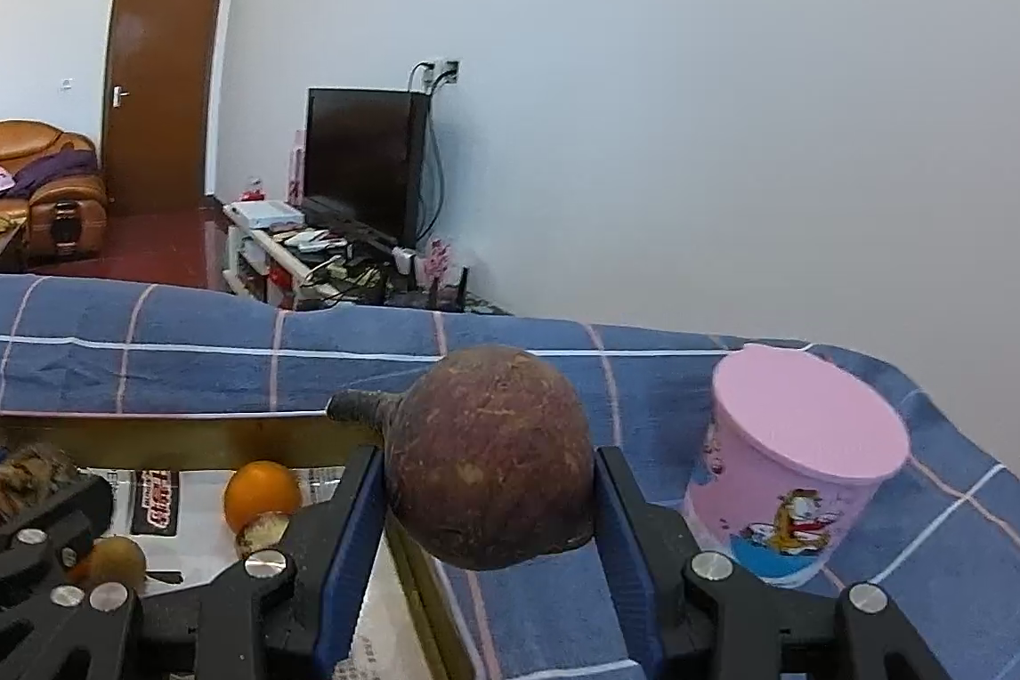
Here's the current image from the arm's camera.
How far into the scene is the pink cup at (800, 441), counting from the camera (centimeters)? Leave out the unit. 18.9
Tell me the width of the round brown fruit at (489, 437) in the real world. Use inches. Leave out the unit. 1.6
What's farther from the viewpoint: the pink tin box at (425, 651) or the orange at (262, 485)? orange
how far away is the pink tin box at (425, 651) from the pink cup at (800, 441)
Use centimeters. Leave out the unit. 16.5
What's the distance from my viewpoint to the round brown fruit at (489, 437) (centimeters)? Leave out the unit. 9.7
